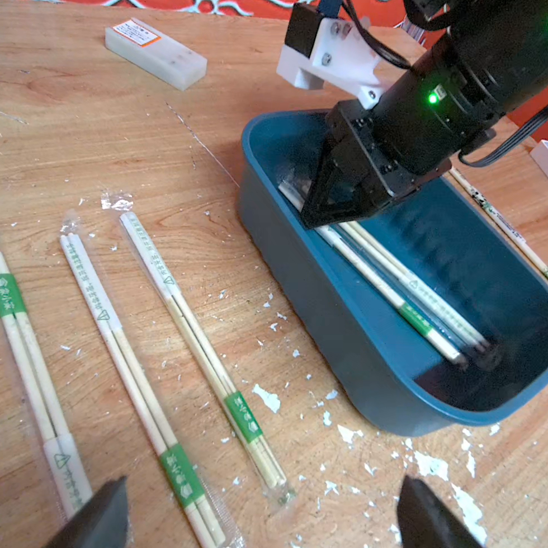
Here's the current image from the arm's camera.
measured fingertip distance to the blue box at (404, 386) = 115 mm
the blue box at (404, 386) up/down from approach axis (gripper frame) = 37 mm down
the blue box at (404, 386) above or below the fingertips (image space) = above
